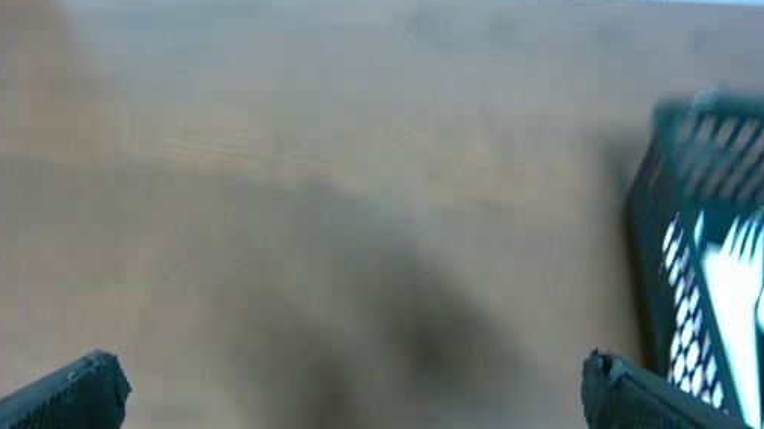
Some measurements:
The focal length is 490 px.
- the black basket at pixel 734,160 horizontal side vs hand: right
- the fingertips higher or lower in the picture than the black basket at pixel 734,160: lower
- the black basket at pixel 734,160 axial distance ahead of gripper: 0.24 m
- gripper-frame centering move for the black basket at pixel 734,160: right: 0.26 m, down: 0.04 m
